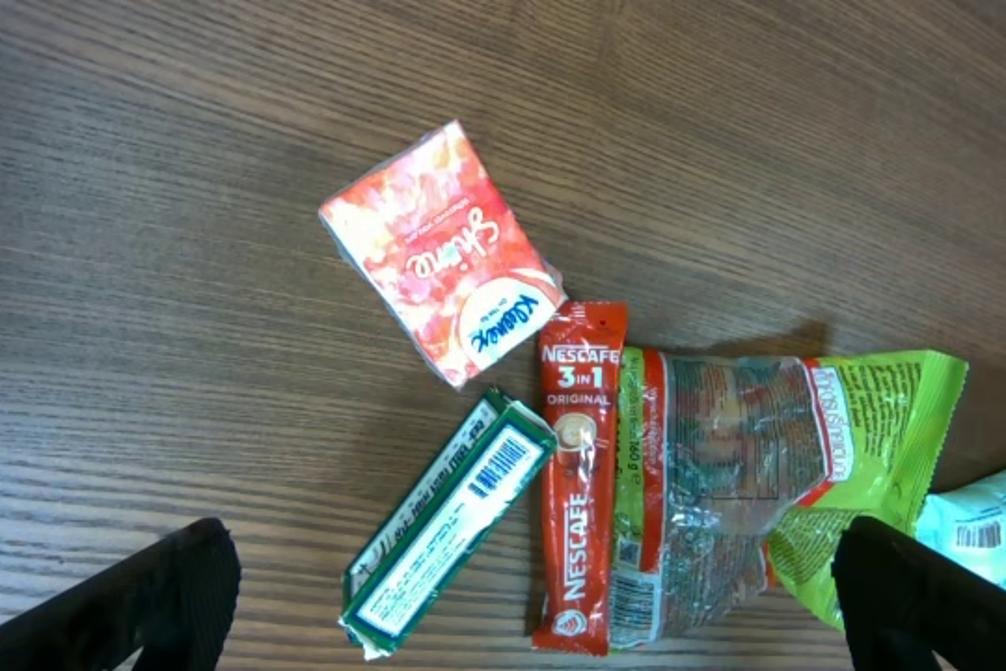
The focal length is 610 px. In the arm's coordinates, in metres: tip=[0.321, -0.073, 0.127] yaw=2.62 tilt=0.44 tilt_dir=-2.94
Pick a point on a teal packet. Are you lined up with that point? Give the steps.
Teal packet: pixel (494, 455)
Where the gripper would land: (414, 365)
Offset right in the image ≈ 0.023 m
Offset up in the image ≈ -0.027 m
Image right, in the arm's axes = (cos(yaw), sin(yaw)) = (cos(2.62), sin(2.62)) = (-0.867, 0.498)
Image up, in the arm's axes = (-sin(yaw), cos(yaw)) = (-0.498, -0.867)
Move = offset right × image right + offset up × image up = 0.023 × (-0.867, 0.498) + (-0.027) × (-0.498, -0.867) = (-0.006, 0.035) m
New position = tip + move = (0.321, -0.073) + (-0.006, 0.035) = (0.315, -0.038) m
Distance to move = √((-0.006)² + 0.035²) = 0.036 m
Lined up (within 0.02 m)? 0.036 ≥ 0.02, so no
